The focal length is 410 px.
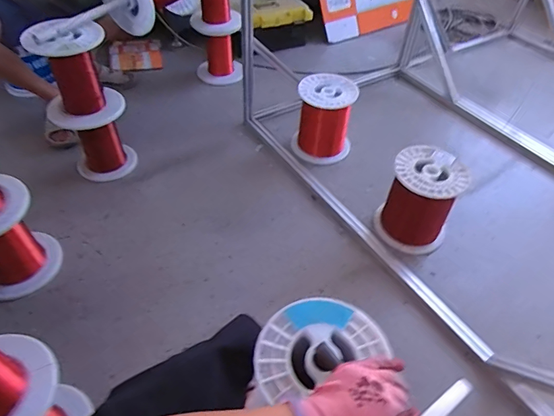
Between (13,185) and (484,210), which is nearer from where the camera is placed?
(13,185)

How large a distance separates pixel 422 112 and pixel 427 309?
97.7cm

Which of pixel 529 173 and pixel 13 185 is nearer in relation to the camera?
pixel 13 185

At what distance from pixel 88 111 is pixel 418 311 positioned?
3.577ft

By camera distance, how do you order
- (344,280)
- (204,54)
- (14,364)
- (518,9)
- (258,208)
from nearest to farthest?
(14,364) → (344,280) → (258,208) → (204,54) → (518,9)

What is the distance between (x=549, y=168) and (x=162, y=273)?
1371 millimetres

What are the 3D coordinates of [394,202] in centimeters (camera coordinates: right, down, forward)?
(33.2, -1.6, 115.6)

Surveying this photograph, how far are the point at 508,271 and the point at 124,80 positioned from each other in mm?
1612

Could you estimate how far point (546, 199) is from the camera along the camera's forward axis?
1.376m

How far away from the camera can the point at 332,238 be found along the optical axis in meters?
1.162

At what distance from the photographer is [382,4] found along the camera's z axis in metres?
2.105

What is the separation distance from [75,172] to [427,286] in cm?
113.8

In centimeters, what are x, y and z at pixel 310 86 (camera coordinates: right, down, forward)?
(10.8, -39.5, 132.6)

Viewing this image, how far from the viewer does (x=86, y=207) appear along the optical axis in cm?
125.4

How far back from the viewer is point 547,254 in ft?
4.107

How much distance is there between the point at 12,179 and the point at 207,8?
0.960m

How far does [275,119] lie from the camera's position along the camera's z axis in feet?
5.087

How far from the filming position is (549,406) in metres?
0.858

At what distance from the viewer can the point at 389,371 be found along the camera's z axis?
0.488m

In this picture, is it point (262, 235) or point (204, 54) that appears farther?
point (204, 54)

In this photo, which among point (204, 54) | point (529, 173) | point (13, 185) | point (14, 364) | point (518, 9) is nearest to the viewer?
point (14, 364)

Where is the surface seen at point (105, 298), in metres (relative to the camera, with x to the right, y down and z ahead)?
(-0.447, 0.236, 1.062)

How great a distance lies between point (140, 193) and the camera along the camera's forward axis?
1.261m
